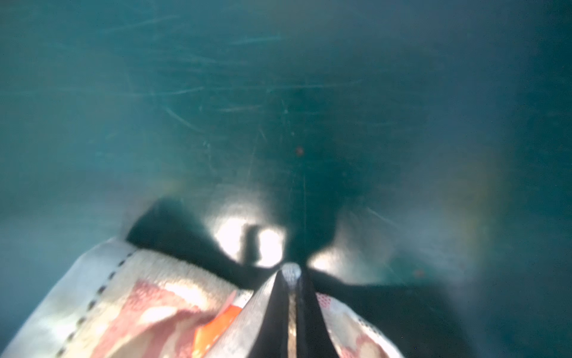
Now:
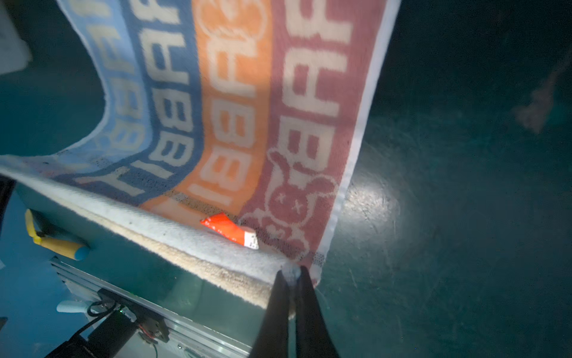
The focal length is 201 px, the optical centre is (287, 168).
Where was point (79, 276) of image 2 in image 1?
out of view
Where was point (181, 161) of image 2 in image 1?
out of view
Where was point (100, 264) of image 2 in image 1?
out of view
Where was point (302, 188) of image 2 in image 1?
out of view
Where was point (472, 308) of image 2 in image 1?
out of view
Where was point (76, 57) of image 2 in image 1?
out of view
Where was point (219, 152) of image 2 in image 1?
out of view
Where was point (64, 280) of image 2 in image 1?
out of view
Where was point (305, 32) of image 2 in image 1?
out of view
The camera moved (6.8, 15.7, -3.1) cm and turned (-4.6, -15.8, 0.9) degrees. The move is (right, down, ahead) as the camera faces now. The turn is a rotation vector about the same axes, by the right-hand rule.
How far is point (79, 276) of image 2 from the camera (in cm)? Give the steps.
In image 1: out of view, so can't triangulate
Estimated depth ≈ 46.9 cm
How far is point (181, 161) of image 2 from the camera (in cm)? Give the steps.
In image 1: out of view, so can't triangulate
Estimated depth ≈ 17.8 cm
